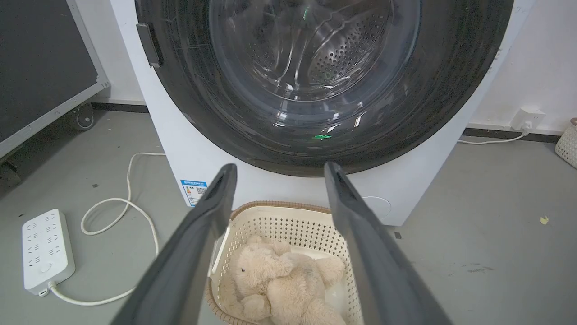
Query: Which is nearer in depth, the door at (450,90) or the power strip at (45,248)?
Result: door
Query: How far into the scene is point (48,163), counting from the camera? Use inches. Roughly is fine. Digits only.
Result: 32
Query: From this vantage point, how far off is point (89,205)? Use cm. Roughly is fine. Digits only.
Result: 67
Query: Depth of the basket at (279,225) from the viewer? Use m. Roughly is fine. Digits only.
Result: 0.52
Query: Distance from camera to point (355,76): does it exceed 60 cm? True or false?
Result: False
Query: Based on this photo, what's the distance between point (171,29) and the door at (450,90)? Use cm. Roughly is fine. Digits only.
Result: 41
